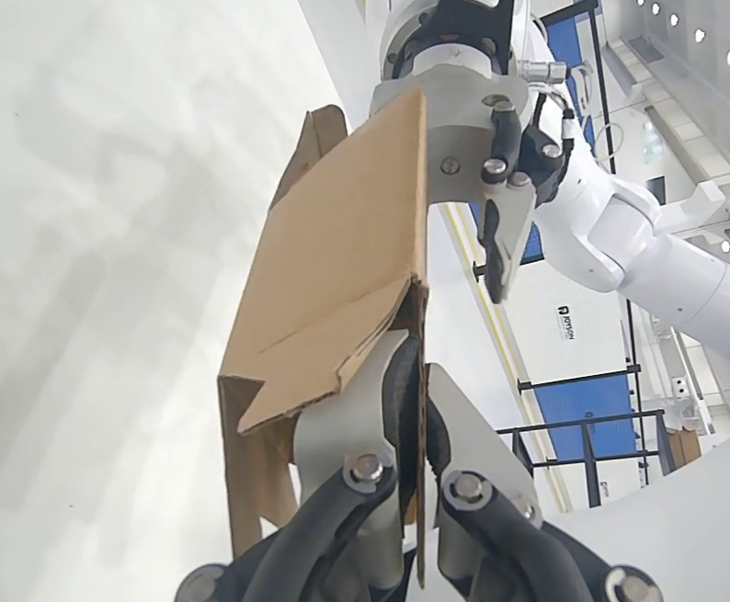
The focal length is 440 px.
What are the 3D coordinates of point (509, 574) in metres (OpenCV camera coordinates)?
(0.025, 0.047, 0.067)

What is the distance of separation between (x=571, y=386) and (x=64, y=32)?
4002mm

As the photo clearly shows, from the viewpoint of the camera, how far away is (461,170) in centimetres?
20.0

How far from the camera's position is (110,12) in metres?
0.338

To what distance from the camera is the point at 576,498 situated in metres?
3.593

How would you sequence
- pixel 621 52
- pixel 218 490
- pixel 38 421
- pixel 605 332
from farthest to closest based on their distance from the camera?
pixel 621 52 → pixel 605 332 → pixel 218 490 → pixel 38 421

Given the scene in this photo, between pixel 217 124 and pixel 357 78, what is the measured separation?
217.9cm

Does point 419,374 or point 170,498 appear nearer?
point 419,374

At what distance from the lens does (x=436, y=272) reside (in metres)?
2.738

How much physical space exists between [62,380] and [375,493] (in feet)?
0.763

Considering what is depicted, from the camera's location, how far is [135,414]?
0.912ft

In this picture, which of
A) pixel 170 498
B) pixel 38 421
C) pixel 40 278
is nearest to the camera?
pixel 38 421

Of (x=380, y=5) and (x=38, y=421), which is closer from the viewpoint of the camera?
(x=38, y=421)

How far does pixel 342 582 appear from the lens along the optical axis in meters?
0.076

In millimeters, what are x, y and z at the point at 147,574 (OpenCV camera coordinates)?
(-131, 161, 251)

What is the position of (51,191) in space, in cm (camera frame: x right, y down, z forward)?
(-17.4, -6.0, 27.2)

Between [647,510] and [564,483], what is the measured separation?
152.88 inches

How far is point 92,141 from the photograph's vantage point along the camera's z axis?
303 mm

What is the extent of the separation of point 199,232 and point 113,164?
0.239 feet

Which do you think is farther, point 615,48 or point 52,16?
point 615,48

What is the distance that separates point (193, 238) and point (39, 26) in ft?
0.482

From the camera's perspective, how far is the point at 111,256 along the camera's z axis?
11.61 inches

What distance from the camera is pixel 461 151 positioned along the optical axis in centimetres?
19.3
